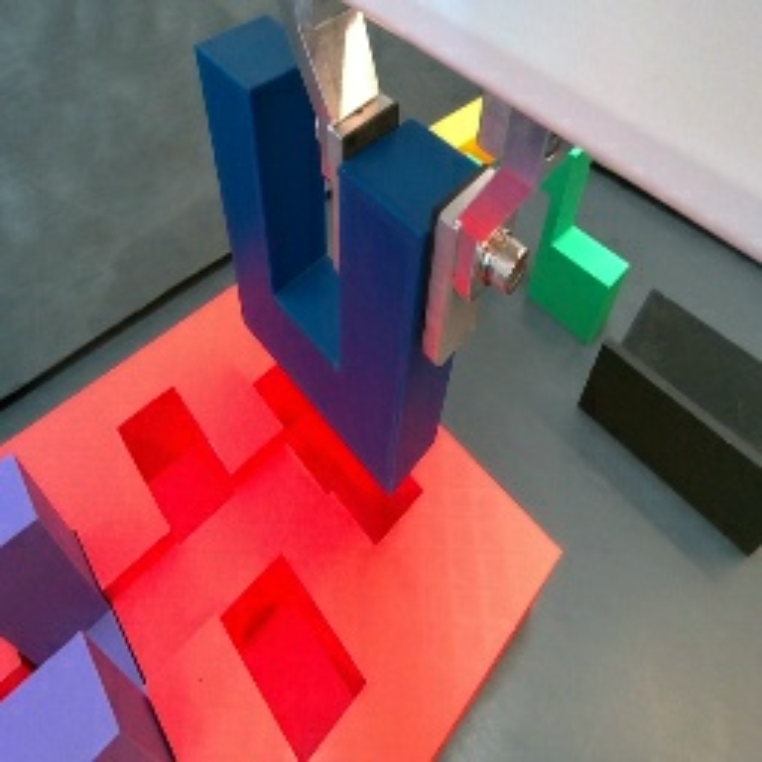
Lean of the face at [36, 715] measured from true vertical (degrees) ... 88°
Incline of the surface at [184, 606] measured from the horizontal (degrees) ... 0°
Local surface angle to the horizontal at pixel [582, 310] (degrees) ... 90°
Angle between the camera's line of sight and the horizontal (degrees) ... 48°
